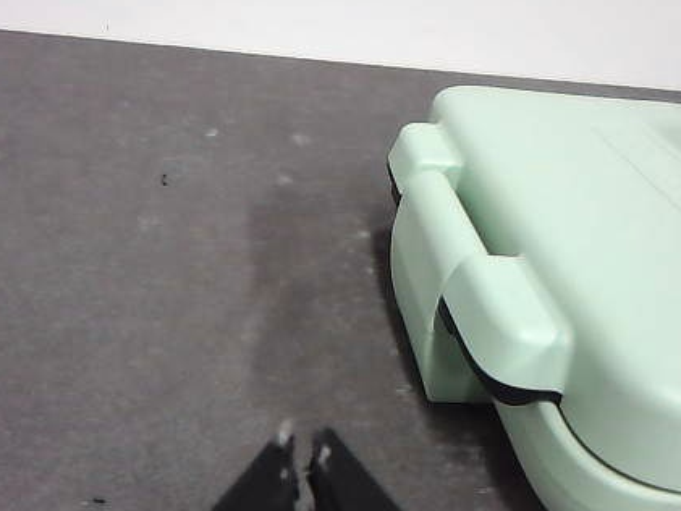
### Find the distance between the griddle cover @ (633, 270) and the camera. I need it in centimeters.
Around 25.3cm.

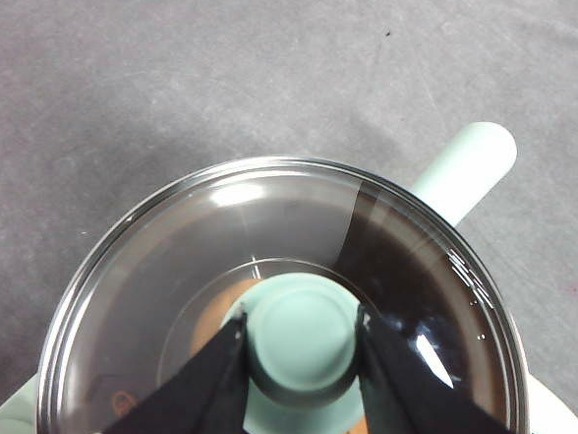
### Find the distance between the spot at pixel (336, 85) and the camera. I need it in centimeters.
Around 37.5cm.

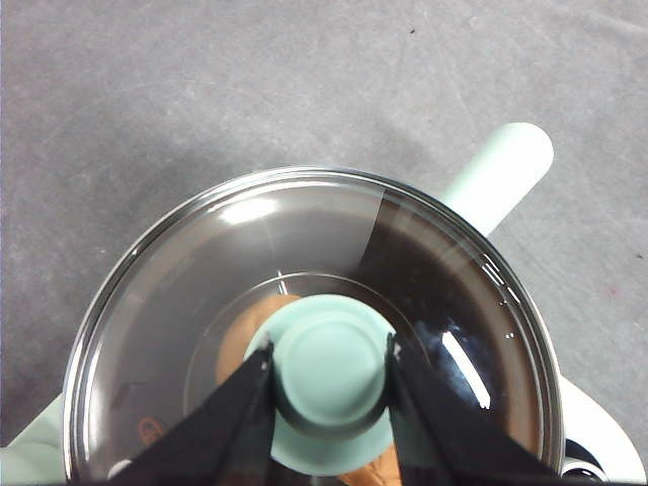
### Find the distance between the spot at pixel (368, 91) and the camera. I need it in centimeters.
Around 36.8cm.

